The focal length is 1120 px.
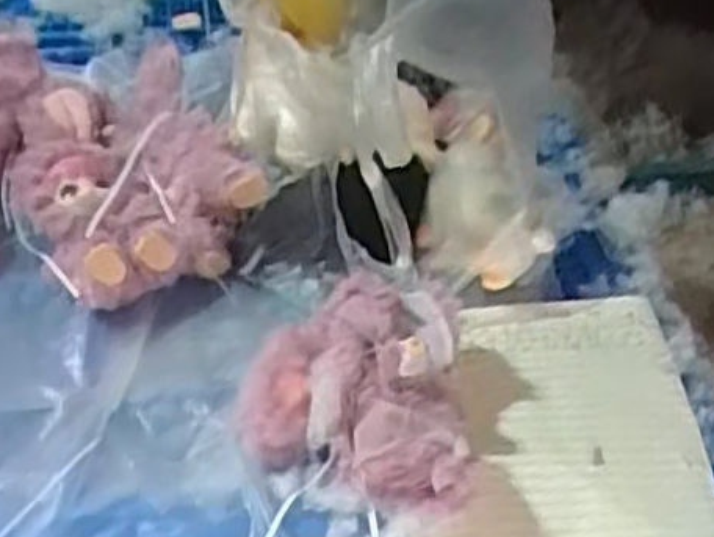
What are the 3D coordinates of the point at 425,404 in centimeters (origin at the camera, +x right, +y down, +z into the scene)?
(3.5, 7.1, 57.9)

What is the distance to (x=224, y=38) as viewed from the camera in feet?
3.090

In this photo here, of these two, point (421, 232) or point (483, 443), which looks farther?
point (421, 232)

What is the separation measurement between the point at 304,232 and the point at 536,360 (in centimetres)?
17.0

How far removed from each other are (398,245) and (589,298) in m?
0.128

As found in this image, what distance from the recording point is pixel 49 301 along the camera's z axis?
2.341 feet

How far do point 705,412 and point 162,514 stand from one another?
313 millimetres

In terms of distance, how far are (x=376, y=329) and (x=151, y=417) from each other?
5.65 inches

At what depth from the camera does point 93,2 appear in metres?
0.951

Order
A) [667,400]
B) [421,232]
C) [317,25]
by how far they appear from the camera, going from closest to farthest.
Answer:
[667,400], [421,232], [317,25]

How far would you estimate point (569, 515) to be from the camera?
59.4 centimetres

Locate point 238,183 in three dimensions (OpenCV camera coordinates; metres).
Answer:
(-0.076, -0.054, 0.721)

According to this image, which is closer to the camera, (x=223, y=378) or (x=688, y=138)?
(x=223, y=378)

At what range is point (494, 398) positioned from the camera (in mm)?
636

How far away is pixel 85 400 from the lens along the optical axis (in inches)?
25.47

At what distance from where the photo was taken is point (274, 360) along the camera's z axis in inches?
23.66

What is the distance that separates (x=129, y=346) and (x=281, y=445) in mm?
144

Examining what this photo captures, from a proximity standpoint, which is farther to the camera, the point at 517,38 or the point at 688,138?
the point at 688,138

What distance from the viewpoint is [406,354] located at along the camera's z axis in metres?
0.569

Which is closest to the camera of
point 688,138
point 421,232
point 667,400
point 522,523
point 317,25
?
point 522,523

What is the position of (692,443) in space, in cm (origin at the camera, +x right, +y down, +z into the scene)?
(18.7, 9.8, 61.9)

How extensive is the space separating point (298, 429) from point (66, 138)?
30.4cm

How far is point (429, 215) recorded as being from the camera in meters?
0.721
